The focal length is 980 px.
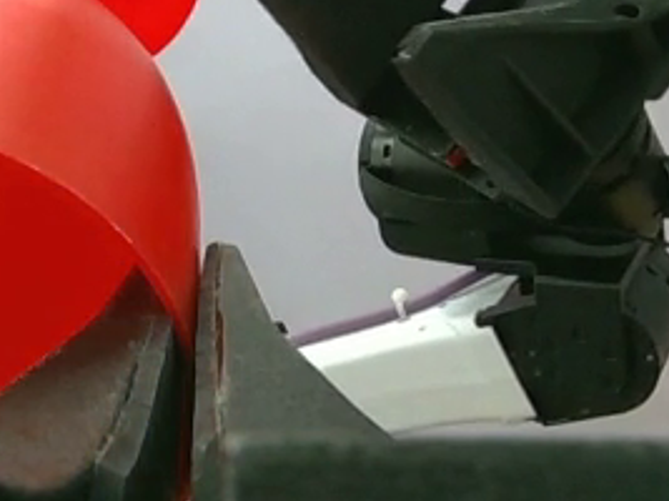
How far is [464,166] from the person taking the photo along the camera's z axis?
1.133 ft

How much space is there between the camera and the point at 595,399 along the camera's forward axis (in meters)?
0.43

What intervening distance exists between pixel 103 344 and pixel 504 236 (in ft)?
1.14

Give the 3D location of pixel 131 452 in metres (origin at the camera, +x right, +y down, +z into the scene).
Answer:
(-0.015, 0.015, 0.074)

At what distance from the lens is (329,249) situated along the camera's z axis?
2.954 feet

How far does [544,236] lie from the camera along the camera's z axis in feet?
1.42

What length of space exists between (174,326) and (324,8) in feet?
0.71

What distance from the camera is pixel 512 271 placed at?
436 millimetres

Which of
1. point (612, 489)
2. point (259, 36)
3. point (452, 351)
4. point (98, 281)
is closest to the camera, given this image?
point (612, 489)

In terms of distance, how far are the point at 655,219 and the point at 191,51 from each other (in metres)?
0.56

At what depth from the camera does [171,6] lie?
0.24 m

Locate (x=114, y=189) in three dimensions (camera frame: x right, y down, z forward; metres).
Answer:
(-0.026, -0.007, 0.111)

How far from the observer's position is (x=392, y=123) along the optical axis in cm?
35.4

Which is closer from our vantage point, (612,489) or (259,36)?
(612,489)

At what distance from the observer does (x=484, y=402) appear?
46.5cm

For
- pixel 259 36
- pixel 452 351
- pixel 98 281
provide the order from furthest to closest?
pixel 259 36, pixel 452 351, pixel 98 281

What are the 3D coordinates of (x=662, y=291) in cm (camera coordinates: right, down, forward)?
(13.9, 1.6, 43.6)

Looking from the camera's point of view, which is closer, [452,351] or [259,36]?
[452,351]

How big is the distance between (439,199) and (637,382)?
11.0 centimetres

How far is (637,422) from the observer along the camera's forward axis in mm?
841

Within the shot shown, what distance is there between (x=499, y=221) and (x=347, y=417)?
35.5cm

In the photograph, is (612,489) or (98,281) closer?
(612,489)

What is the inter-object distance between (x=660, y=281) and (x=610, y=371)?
0.152ft
